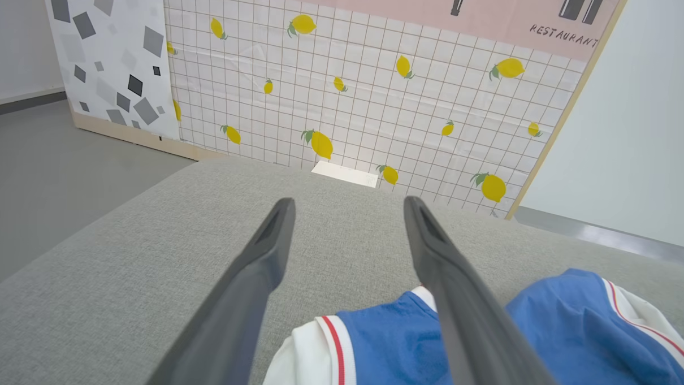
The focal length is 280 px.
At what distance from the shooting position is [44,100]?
4.538ft

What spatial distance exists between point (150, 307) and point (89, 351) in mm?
46

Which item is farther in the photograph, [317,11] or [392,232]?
[317,11]

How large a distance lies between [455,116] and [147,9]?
41.42 inches

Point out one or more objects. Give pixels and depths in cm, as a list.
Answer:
- wood-framed panel (372, 89): 84.3 cm

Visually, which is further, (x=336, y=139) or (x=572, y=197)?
(x=572, y=197)

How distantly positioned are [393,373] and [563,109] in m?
0.895

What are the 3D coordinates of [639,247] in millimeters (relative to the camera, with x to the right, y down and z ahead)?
(1235, 232, 1096)

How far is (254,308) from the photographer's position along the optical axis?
72 mm

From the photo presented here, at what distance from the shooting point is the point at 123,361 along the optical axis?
0.608 feet

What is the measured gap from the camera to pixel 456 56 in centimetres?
75.4

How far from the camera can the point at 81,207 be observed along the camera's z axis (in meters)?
0.821

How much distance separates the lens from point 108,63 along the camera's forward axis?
39.02 inches

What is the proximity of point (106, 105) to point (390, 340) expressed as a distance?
4.721ft

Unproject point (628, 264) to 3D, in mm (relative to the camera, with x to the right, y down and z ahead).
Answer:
(418, 106, 388)

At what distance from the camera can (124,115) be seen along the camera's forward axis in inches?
43.40

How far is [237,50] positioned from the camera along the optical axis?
0.867 metres

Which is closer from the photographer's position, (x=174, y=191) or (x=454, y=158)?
(x=174, y=191)
